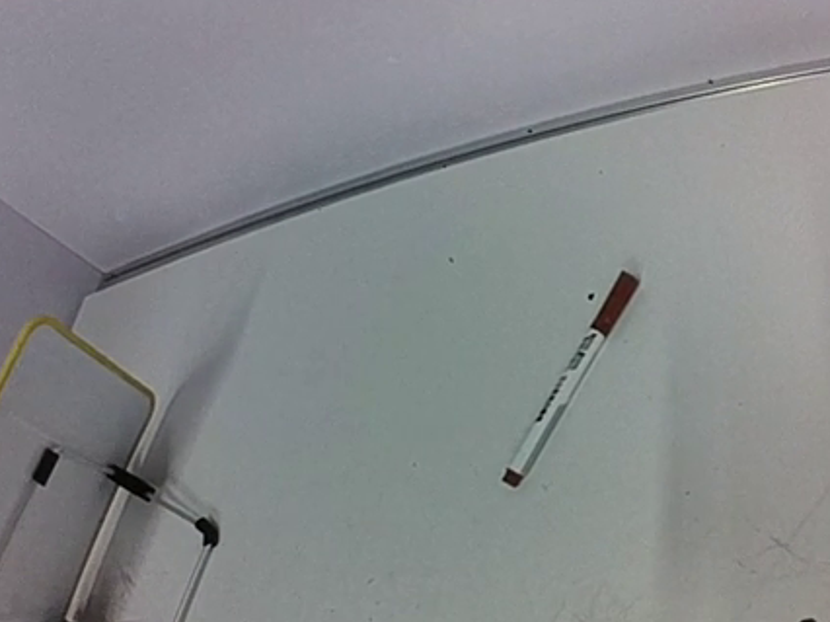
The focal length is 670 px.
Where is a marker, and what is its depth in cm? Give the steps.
Position in the image: (548, 418)
Edge pixels: (510, 484), (630, 276)
Apparent size = √((630 − 510)² + (484 − 276)²) = 240 px
Real size ≈ 13.8 cm
Distance = focal length × real size / apparent size = 670 × 13.8 / 240 = 38.5 cm
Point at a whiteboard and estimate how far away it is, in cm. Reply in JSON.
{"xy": [59, 396], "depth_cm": 41.3}
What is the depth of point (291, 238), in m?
0.603
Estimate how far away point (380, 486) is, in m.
0.414
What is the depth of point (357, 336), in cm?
49.0
